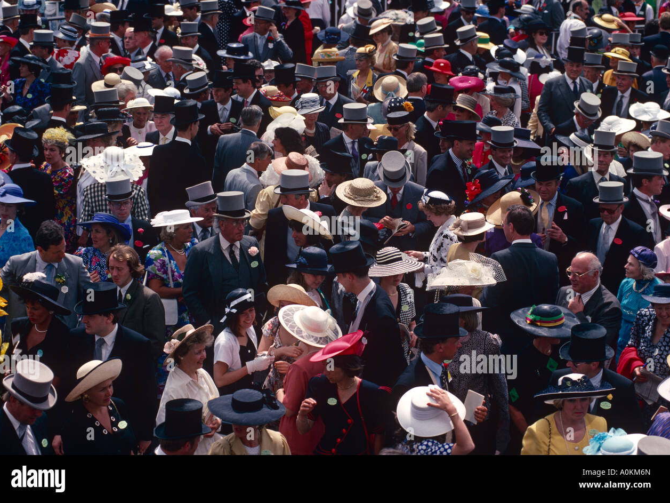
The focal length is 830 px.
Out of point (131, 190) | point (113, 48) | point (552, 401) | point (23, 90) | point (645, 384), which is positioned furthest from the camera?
point (113, 48)

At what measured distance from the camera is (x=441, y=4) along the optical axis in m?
15.6

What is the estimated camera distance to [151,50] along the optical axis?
13.6 metres

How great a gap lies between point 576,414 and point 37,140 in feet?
23.8

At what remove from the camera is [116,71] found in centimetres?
1211

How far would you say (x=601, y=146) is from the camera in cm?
877

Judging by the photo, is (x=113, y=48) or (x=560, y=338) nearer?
(x=560, y=338)

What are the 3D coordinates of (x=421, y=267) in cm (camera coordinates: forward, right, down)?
(708, 74, 14)

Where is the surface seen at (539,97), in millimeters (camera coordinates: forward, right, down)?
(11373, 2816, -2120)

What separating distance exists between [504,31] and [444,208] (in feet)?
26.4

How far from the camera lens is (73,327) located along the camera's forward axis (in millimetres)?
7032

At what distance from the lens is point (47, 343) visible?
6.14m

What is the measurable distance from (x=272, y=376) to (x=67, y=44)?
9172 millimetres

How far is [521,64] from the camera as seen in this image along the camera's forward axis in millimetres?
13038

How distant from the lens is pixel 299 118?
32.0ft

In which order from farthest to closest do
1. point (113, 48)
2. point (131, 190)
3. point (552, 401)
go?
point (113, 48), point (131, 190), point (552, 401)

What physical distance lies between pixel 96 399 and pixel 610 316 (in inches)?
159

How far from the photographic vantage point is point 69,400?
5398mm

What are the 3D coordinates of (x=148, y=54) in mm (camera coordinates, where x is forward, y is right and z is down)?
(13673, -3094, -3261)

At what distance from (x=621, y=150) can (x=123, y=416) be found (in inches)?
273

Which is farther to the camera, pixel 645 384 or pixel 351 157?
pixel 351 157

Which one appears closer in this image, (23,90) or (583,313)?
(583,313)

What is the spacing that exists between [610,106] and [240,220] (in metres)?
7.09
